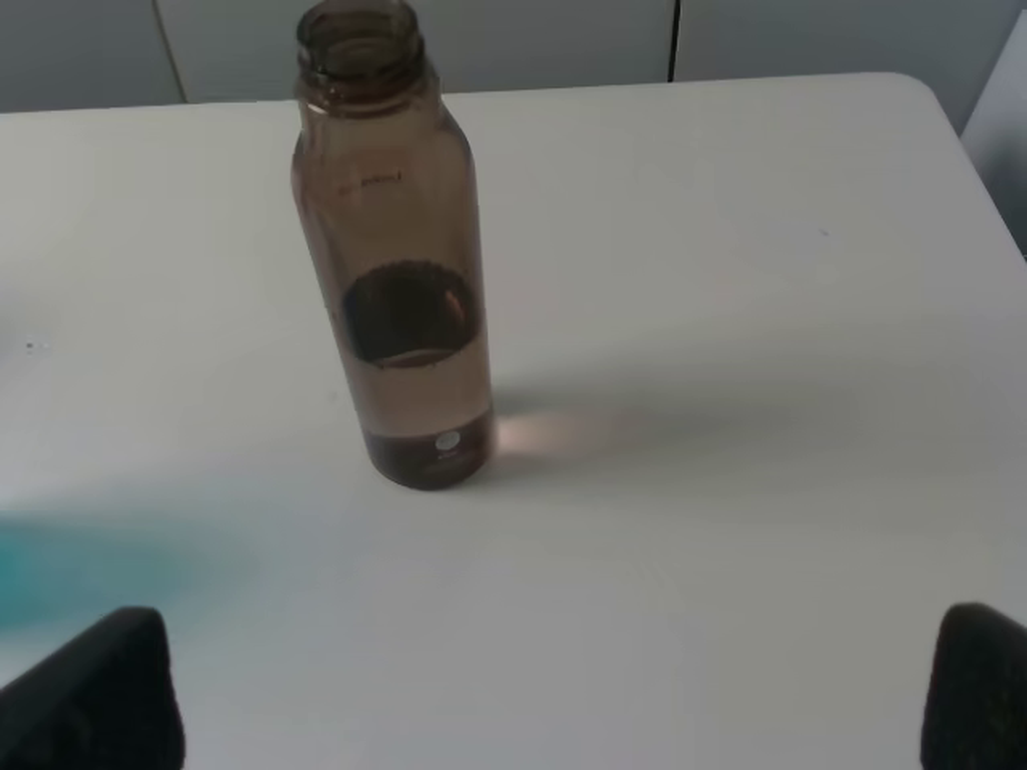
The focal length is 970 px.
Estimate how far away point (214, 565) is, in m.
0.430
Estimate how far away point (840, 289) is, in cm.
52.9
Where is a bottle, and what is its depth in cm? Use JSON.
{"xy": [392, 255], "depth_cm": 33.9}
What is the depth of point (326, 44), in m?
0.302
